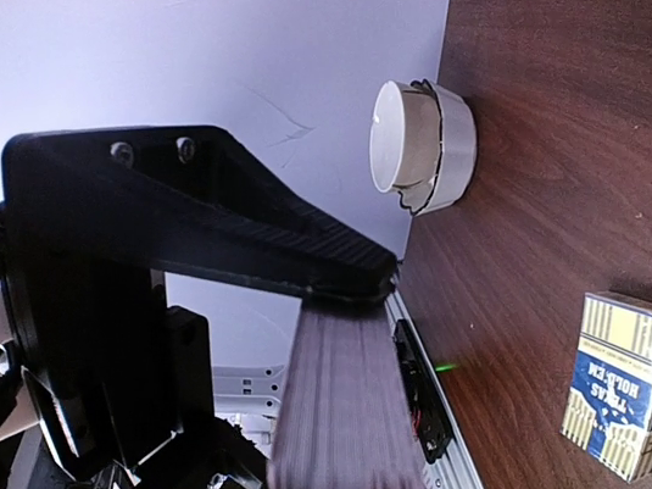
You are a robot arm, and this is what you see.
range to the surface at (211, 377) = 159 mm
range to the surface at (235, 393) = 414 mm
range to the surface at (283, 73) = 489 mm
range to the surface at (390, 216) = 605 mm
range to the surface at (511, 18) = 292 mm
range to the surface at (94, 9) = 408 mm
